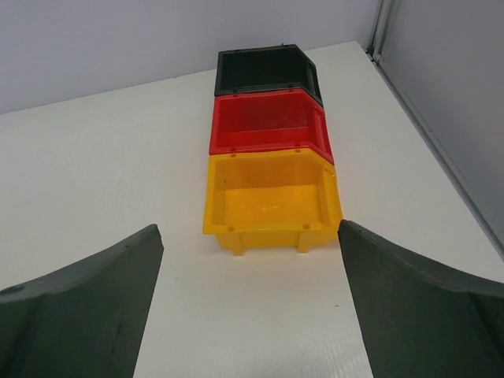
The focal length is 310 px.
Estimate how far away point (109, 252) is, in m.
0.106
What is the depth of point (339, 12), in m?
0.613
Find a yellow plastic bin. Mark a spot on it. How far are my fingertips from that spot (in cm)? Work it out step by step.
Where the fingertips would meet: at (250, 229), depth ≈ 14.9 cm
Yellow plastic bin: at (276, 198), depth ≈ 46.3 cm
Ahead = object depth - fingertip depth = 46.3 - 14.9 = 31.4 cm
Right of the fingertips ≈ 3.6 cm
Down from the fingertips ≈ -0.9 cm
Distance = √(ahead² + right² + down²) = √(31.4² + 3.6² + (-0.9)²) = 31.6 cm
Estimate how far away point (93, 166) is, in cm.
53.6
